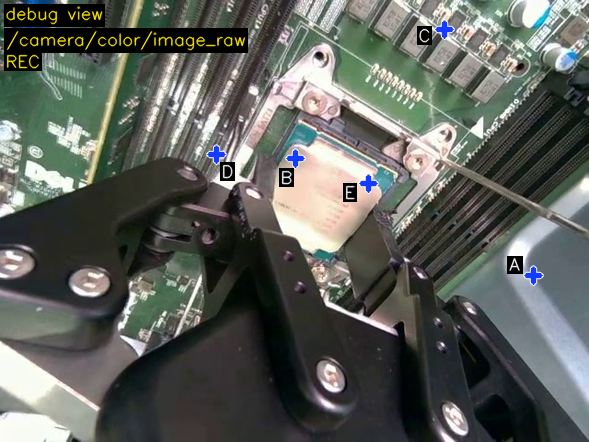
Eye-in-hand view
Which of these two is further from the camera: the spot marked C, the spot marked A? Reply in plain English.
The spot marked A, by depth.
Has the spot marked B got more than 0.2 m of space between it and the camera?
no
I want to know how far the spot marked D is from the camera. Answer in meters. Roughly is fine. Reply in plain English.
Somewhere near 0.14 m.
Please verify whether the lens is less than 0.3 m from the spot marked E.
yes
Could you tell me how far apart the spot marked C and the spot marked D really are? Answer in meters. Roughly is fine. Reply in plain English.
Roughly 0.09 m.
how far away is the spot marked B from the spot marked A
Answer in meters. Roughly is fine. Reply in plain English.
Close to 0.12 m.
